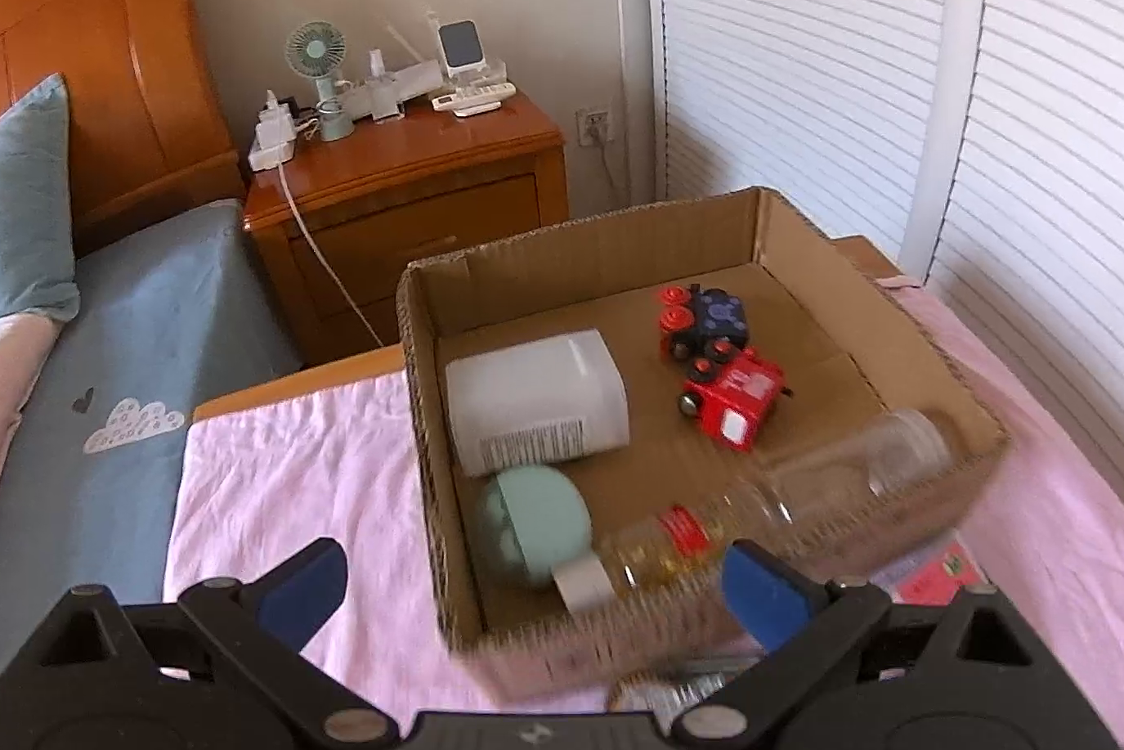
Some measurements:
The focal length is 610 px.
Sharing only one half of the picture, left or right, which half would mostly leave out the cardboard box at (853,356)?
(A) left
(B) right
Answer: A
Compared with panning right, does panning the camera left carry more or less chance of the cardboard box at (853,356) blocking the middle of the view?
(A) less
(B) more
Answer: A
